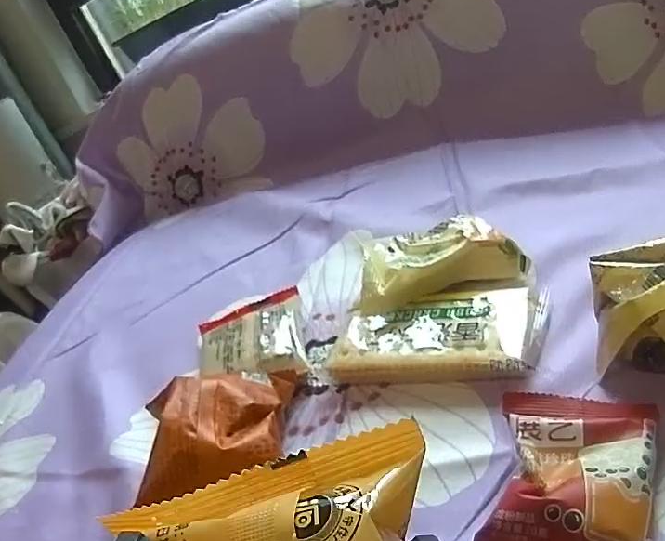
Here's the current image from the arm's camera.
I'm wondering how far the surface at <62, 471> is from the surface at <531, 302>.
The 3D distance between the surface at <531, 302> and the surface at <62, 471> comes to 29.2 centimetres.
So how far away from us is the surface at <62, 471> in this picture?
The distance between the lens and the surface at <62, 471> is 31.4 centimetres.
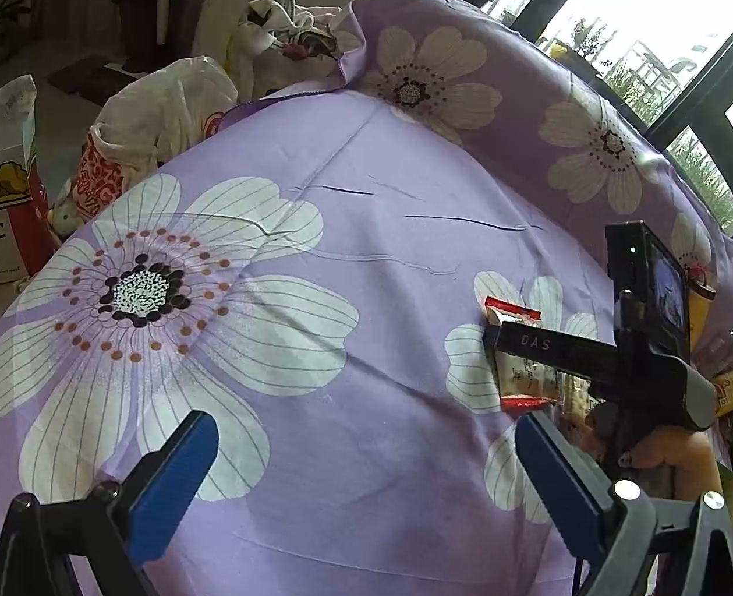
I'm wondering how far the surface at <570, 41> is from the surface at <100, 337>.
The 3D distance between the surface at <100, 337> and the surface at <570, 41> comes to 139.0 centimetres.
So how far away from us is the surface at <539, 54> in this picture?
The distance between the lens and the surface at <539, 54> is 43.7 centimetres.
